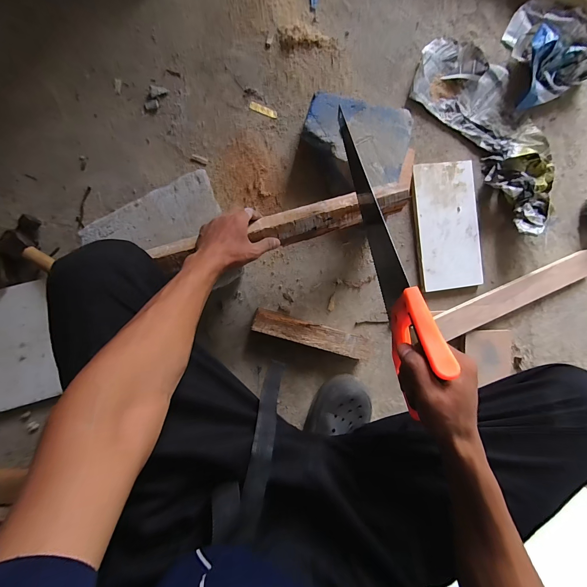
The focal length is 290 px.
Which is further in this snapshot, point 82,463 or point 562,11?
point 562,11

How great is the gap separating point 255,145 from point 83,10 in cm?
39.9

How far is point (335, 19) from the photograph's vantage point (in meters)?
0.612

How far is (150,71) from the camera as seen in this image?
1.899 ft

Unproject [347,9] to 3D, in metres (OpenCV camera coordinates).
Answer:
(0.113, -0.593, 0.614)

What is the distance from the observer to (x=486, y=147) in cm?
64.6

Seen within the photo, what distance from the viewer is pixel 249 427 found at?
1.155 feet

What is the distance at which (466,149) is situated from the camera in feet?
2.128

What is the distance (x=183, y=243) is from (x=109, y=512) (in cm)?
38.5

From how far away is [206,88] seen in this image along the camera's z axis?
0.589 meters

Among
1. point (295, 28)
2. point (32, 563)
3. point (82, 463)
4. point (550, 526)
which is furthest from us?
point (550, 526)

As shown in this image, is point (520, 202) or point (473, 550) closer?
point (473, 550)

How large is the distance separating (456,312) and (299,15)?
0.701 m

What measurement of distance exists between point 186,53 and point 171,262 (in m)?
0.442

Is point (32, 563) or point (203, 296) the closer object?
point (32, 563)

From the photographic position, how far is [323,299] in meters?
0.628

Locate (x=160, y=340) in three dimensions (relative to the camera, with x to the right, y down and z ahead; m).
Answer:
(-0.127, 0.044, 0.281)

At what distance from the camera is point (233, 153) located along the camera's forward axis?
598 millimetres

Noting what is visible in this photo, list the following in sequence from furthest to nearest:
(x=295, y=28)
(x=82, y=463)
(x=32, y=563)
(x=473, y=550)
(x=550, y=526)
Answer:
(x=550, y=526)
(x=295, y=28)
(x=473, y=550)
(x=82, y=463)
(x=32, y=563)

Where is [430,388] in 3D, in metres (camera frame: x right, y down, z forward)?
(0.131, 0.090, 0.280)

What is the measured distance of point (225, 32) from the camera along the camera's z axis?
1.931 feet

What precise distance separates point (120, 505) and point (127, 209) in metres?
0.463

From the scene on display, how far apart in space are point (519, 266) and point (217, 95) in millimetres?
760
